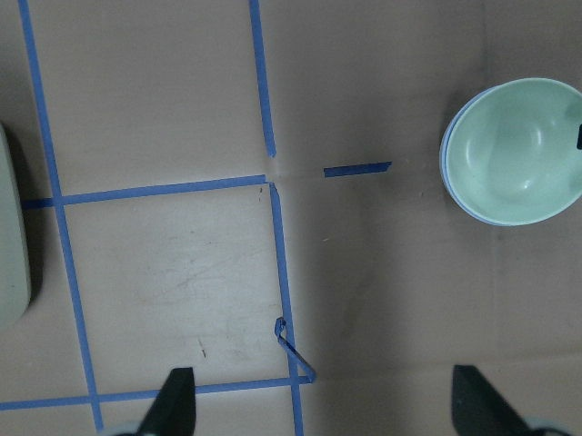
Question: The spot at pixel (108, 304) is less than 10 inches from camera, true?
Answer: No

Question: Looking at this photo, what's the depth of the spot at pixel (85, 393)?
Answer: 19.5 inches

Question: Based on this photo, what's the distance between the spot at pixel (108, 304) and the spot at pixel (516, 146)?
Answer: 18.6 inches

